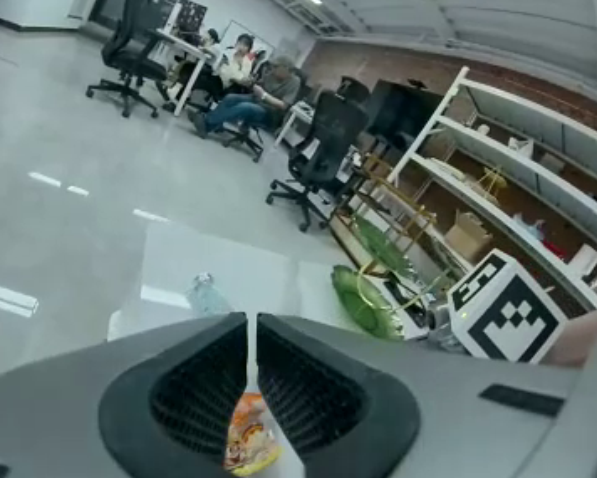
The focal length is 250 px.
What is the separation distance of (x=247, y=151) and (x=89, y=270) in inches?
94.66

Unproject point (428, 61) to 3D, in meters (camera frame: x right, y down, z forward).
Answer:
(1.868, -2.282, 2.793)

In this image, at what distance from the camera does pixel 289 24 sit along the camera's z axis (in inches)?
168.20

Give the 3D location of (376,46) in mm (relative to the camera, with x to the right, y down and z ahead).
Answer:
(1466, -3175, 3526)

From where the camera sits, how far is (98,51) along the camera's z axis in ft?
7.827

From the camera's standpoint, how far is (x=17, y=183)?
60.6 cm

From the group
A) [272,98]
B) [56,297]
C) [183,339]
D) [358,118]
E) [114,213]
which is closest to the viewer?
[183,339]

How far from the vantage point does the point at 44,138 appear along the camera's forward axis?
82.4 cm

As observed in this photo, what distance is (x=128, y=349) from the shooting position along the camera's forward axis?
0.073 metres

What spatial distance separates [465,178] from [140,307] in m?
2.353

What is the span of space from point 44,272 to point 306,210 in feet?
5.702

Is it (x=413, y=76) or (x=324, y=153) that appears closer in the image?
(x=324, y=153)

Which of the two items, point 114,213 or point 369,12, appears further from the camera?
point 369,12

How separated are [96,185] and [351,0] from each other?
468.4 centimetres

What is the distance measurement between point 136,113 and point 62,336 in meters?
1.994

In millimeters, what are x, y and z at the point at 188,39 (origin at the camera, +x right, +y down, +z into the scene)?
(-1070, -2019, 1905)

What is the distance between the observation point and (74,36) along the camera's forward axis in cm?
231.1

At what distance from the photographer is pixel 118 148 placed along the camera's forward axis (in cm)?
121.0

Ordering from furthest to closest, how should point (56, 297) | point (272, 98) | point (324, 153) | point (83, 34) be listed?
point (83, 34)
point (272, 98)
point (324, 153)
point (56, 297)

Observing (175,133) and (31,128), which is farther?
(175,133)

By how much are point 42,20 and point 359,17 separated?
524.0 cm

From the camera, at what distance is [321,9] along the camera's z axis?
3.711 metres

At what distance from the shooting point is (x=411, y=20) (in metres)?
2.821
